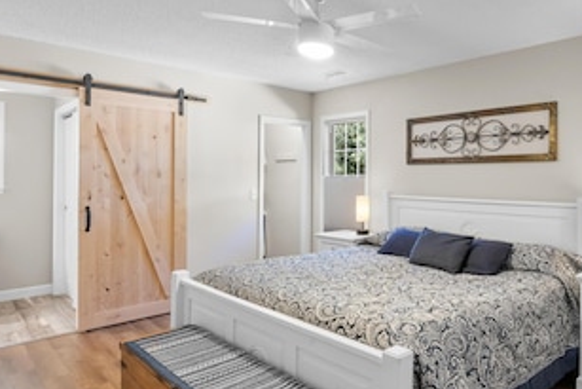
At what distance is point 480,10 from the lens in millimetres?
2770

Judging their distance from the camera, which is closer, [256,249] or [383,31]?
[383,31]

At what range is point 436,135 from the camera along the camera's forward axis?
4.30m

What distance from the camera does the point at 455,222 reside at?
4.01m

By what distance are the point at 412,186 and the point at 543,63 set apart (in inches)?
70.2

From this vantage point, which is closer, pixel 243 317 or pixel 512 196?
pixel 243 317

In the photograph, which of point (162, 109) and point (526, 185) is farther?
point (162, 109)

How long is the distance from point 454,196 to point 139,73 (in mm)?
3261

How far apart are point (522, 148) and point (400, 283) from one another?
1.72m

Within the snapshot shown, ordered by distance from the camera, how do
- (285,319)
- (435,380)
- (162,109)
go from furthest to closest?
(162,109)
(285,319)
(435,380)

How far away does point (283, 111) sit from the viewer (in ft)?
18.7

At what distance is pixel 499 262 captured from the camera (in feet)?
9.90

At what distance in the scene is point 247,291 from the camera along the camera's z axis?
293 centimetres

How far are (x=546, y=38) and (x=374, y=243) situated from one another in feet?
8.05

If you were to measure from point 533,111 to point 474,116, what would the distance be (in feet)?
1.96

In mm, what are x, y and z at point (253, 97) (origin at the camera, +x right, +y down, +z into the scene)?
(-365, -1135, 5451)

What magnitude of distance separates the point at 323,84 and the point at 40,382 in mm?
3760

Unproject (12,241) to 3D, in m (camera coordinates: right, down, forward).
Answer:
(-2.84, 0.48, 5.72)

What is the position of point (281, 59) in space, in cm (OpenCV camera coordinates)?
(-4, -127, 434)

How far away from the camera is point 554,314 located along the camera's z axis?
8.47 ft

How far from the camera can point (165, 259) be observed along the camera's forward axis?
16.4ft

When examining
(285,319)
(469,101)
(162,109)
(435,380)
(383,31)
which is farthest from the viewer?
(162,109)

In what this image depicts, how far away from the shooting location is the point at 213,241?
5.29m
